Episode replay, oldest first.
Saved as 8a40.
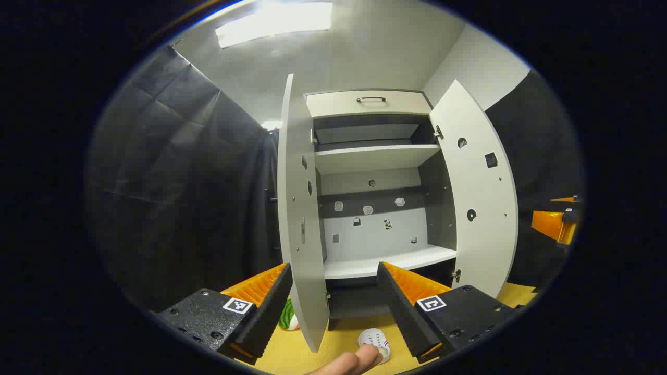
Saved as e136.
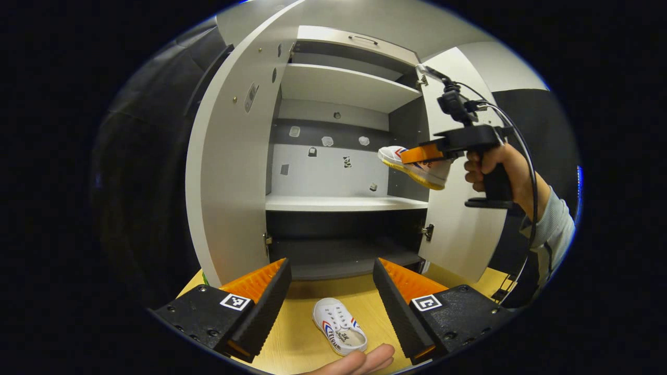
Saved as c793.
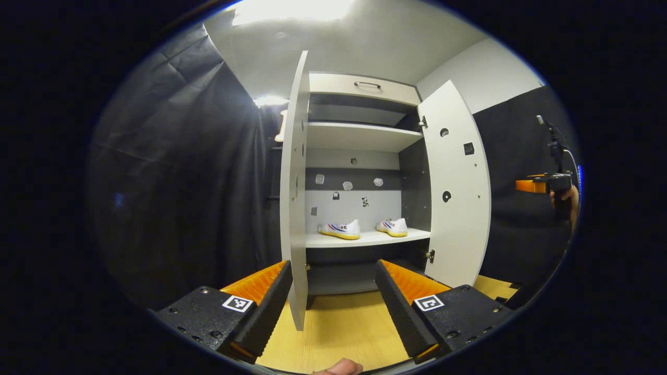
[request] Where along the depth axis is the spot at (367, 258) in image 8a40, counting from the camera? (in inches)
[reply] 27.0
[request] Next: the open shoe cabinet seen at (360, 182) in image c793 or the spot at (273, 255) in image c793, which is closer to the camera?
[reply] open shoe cabinet seen at (360, 182) in image c793
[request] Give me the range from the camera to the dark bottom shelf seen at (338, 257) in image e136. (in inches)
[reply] 18.1
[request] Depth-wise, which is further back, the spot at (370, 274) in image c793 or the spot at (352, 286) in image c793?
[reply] spot at (370, 274) in image c793
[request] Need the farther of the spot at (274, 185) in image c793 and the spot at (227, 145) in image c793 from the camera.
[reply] spot at (274, 185) in image c793
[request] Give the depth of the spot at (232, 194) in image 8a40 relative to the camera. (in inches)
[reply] 29.6
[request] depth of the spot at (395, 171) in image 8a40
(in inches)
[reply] 30.3
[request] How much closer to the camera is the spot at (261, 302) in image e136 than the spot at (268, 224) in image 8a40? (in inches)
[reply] 36.6
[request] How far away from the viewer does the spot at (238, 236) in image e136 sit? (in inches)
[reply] 6.7
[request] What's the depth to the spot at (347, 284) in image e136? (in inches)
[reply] 18.5
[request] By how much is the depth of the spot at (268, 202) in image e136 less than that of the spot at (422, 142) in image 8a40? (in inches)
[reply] 11.3
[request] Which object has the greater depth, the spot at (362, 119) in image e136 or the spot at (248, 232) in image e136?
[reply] spot at (362, 119) in image e136
